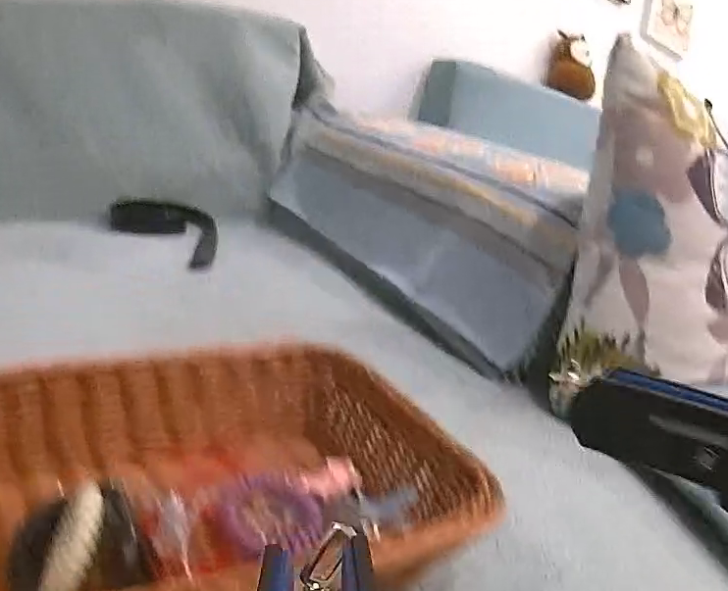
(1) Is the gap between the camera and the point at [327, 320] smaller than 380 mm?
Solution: nope
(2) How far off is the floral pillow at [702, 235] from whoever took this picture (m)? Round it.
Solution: 0.51
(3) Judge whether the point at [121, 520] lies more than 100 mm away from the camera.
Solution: yep
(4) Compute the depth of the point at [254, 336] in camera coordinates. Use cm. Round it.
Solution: 58
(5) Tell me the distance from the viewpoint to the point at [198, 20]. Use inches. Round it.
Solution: 43
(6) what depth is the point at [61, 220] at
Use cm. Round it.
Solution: 99
